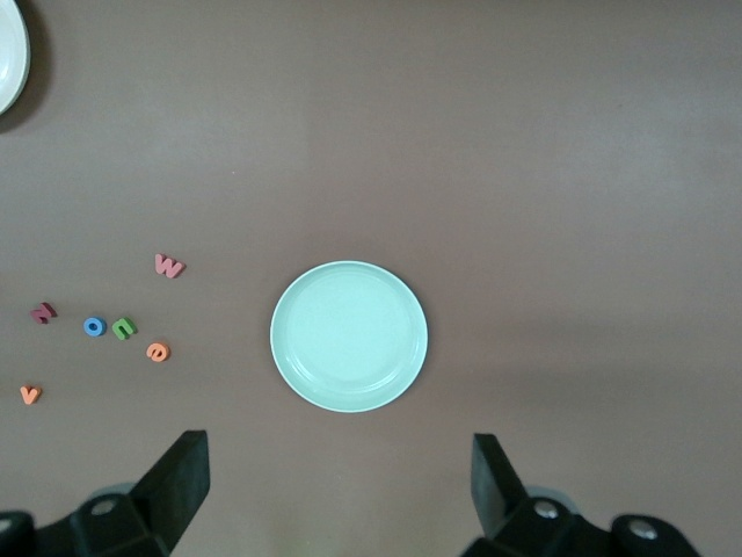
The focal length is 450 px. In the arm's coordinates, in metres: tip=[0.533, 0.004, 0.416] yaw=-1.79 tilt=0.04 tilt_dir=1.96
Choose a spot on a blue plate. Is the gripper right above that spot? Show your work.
Blue plate: at (349, 327)
Where the gripper would land: (372, 282)
Offset right in the image ≈ -0.030 m
Offset up in the image ≈ -0.059 m
Image right, in the arm's axes = (cos(yaw), sin(yaw)) = (cos(-1.79), sin(-1.79)) = (-0.217, -0.976)
Image up, in the arm's axes = (-sin(yaw), cos(yaw)) = (0.976, -0.217)
Move = offset right * image right + offset up * image up = -0.030 * (-0.217, -0.976) + (-0.059) * (0.976, -0.217) = (-0.051, 0.042) m
New position = tip + move = (0.533, 0.004) + (-0.051, 0.042) = (0.482, 0.046) m
Length of the move = sqrt((-0.051)^2 + 0.042^2) = 0.066 m
Lined up (within 0.02 m)? 0.066 >= 0.02, so no
